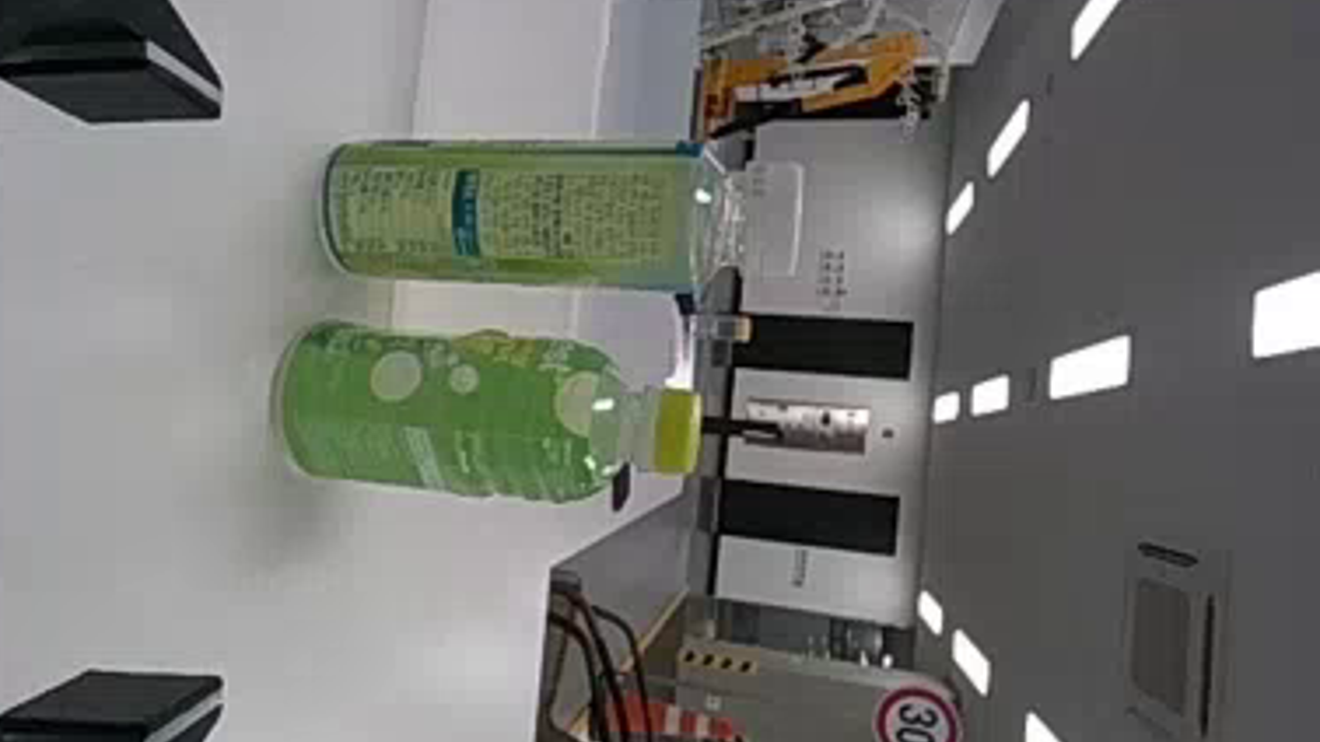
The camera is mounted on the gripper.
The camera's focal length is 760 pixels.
(1) I'm wondering whether the green bottle @ (x=488, y=414) is less wide than 3 cm.
[A] Yes
[B] No
Solution: [B]
(2) Actual length of the green bottle @ (x=488, y=414), please.
[A] 14.4 cm
[B] 9.7 cm
Solution: [A]
(3) Guess how far the green bottle @ (x=488, y=414) is from the lens.
[A] 35.9 cm
[B] 23.7 cm
Solution: [B]
